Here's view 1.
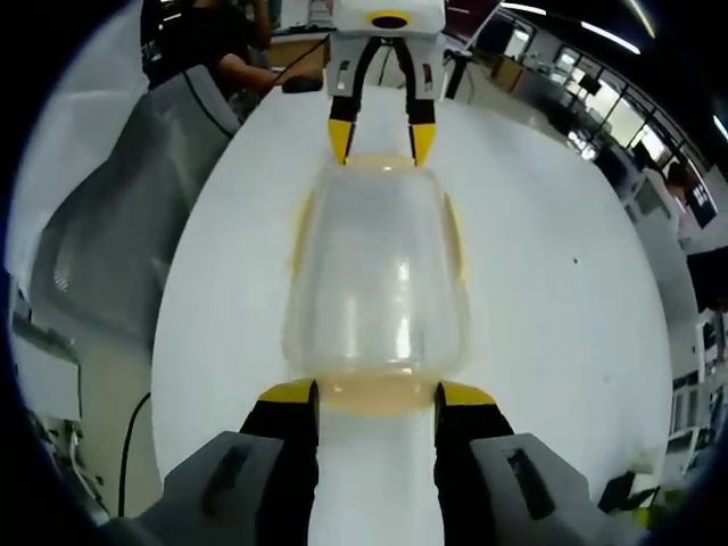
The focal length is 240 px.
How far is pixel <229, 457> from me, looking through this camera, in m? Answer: 0.044m
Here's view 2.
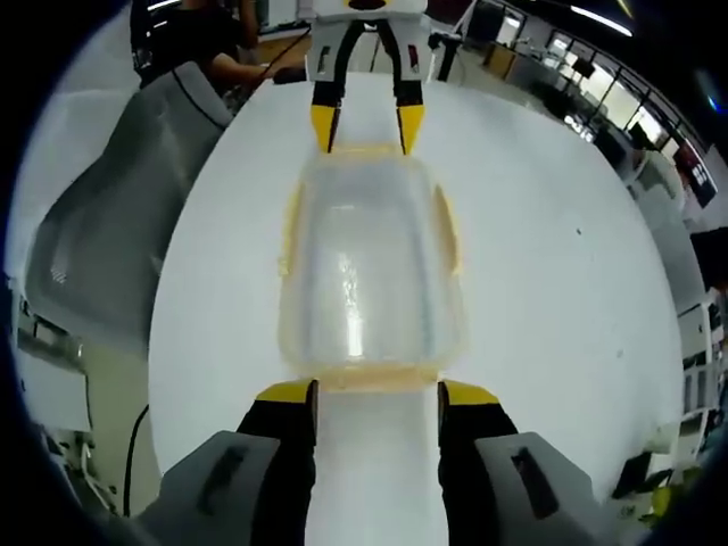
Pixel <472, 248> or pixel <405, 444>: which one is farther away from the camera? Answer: pixel <472, 248>
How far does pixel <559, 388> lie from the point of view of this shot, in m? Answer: 0.183m
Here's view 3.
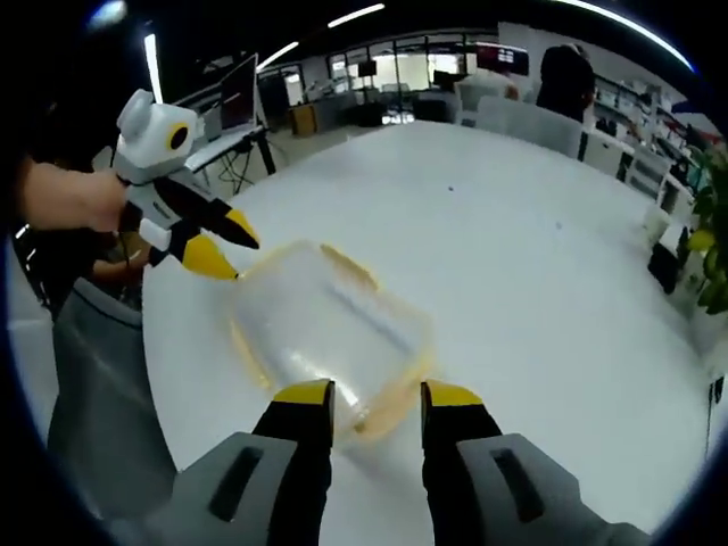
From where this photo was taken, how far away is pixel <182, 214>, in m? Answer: 0.180m
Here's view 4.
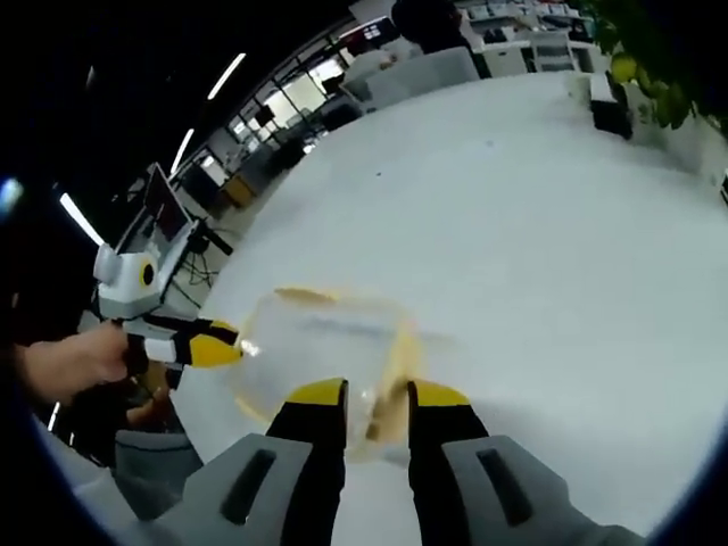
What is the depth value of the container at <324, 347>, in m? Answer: 0.250m
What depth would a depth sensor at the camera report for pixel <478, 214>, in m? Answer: 0.248m
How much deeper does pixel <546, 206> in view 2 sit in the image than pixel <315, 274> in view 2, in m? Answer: 0.079m
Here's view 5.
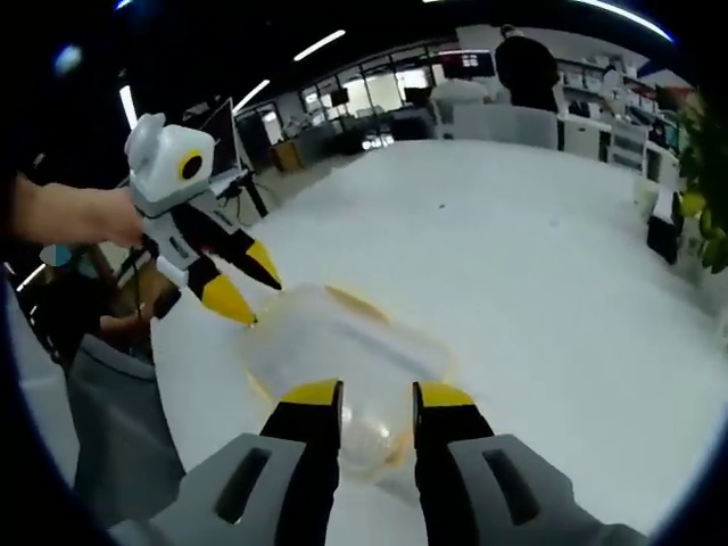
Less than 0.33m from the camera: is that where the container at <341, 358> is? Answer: yes
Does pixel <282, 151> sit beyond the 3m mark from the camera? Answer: yes
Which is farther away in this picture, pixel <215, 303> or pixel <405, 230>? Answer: pixel <405, 230>
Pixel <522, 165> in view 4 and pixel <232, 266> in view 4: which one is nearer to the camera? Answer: pixel <522, 165> in view 4
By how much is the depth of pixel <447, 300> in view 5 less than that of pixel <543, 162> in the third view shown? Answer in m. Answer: 0.249m
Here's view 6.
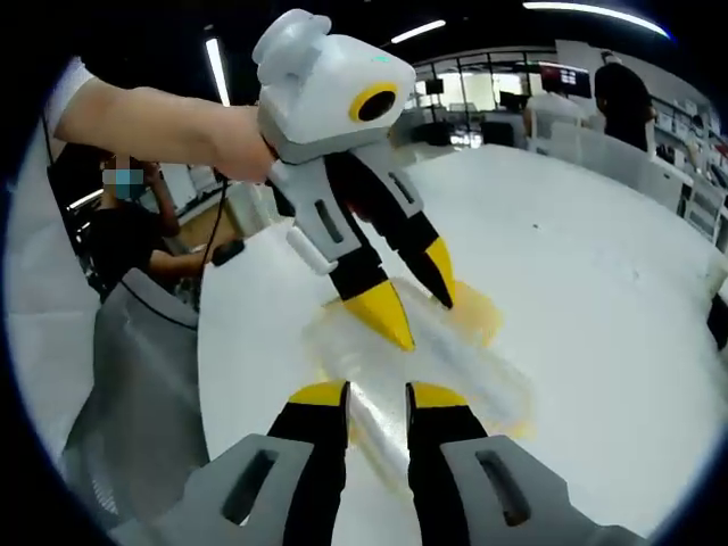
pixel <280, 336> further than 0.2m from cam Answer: yes
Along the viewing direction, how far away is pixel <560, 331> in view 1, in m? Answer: 0.238m
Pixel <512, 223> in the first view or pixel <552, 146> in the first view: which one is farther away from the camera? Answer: pixel <552, 146> in the first view
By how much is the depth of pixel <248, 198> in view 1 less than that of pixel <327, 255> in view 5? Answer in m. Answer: 0.135m
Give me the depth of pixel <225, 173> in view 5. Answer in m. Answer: 0.614m
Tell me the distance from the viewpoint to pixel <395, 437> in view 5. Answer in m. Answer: 0.169m
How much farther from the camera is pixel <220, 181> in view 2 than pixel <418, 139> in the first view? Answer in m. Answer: 0.076m
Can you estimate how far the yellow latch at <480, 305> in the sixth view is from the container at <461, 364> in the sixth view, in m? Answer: 0.080m
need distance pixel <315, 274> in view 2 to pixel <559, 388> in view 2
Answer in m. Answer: 0.283m
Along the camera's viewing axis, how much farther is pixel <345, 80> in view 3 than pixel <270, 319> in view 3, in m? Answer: 3.839m
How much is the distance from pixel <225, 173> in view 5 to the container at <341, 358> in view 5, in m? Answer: 0.712m
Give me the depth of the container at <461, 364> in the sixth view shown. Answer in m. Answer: 0.213m
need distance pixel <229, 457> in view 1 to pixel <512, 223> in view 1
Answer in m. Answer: 0.377m
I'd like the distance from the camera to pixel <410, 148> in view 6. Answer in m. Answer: 4.381m
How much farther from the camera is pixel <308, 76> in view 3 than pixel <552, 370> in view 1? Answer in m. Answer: 3.768m
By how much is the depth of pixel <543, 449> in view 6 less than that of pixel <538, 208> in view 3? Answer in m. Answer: 0.223m
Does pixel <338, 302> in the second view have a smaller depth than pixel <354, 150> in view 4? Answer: yes
